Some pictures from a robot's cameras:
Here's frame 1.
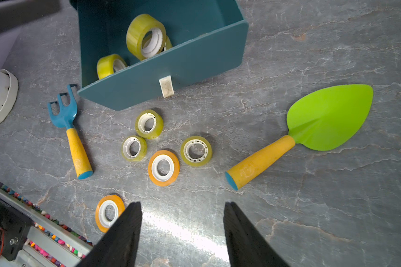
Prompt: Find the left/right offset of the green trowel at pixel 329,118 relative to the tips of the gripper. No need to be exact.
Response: Right by 20 cm

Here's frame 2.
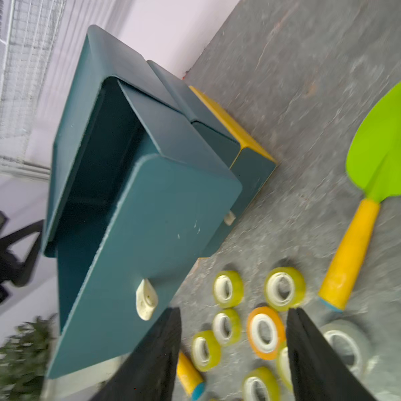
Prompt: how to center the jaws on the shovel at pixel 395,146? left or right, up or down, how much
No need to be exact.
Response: Right by 16 cm / up by 3 cm

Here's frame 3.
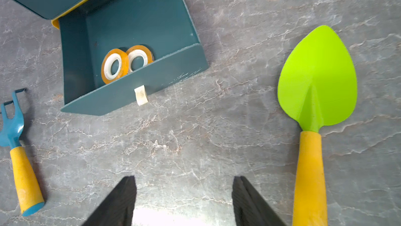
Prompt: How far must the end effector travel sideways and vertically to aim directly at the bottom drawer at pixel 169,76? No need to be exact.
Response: Left by 2 cm / up by 1 cm

